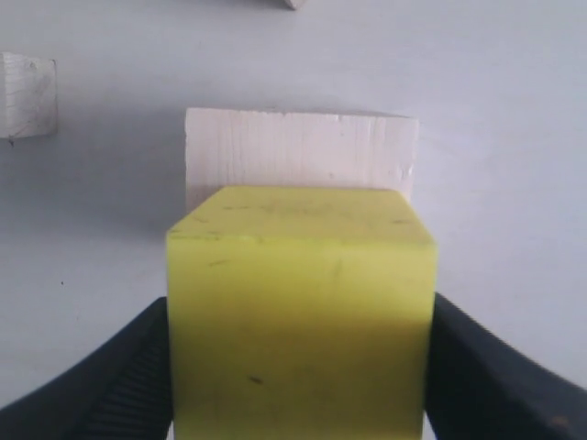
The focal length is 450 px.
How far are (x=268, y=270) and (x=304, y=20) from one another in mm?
167

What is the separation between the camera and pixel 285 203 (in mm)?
129

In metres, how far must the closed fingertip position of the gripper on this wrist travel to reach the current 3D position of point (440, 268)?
0.142

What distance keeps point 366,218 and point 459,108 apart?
0.137 meters

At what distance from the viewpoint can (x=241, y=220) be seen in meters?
0.107

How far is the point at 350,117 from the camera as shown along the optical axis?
153 mm

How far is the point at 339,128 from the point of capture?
15.3cm

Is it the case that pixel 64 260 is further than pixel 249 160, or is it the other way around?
pixel 64 260

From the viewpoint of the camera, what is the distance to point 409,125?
15.1 cm

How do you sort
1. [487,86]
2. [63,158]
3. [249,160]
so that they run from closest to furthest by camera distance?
[249,160] < [487,86] < [63,158]

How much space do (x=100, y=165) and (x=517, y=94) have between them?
0.719 feet

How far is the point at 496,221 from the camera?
23.2 cm

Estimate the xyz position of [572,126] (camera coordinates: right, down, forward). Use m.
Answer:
(0.134, -0.036, 0.218)

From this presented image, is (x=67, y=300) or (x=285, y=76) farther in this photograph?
(x=67, y=300)

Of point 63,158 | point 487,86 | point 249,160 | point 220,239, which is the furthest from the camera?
point 63,158

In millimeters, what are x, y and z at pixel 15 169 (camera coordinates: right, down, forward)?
(-157, -19, 259)

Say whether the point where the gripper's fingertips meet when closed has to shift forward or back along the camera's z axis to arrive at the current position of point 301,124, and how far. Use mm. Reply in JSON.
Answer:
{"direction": "forward", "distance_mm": 34}

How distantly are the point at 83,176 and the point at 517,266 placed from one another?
239mm

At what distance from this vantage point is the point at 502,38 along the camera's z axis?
214 millimetres

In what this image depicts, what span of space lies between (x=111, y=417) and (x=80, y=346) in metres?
0.239

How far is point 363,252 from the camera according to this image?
0.092 metres

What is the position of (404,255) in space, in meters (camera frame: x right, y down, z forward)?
(0.023, 0.011, 0.092)

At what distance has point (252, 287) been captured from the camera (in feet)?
0.308

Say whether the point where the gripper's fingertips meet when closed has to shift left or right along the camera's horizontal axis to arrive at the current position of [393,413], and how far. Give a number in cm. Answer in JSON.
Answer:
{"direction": "right", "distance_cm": 2.0}

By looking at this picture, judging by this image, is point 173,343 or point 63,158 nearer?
point 173,343

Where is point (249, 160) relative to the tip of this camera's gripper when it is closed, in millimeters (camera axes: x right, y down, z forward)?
(-17, -48, 38)
